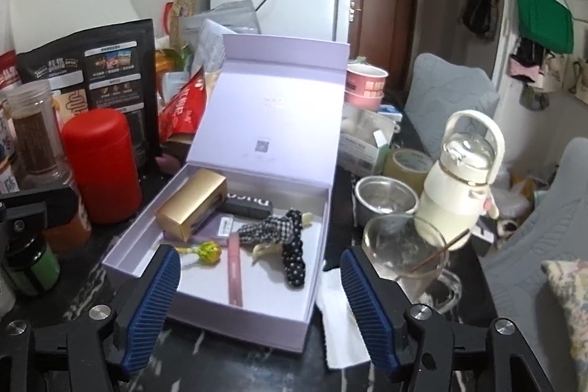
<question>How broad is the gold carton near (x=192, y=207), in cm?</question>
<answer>5.2</answer>
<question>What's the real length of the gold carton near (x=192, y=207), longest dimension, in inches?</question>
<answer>4.3</answer>
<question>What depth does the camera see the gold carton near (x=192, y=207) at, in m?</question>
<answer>0.379</answer>
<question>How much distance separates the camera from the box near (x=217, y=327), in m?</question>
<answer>0.284</answer>
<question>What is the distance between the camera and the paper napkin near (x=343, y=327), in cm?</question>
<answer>29.3</answer>
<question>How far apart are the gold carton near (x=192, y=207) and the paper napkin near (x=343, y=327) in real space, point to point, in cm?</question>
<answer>23.0</answer>
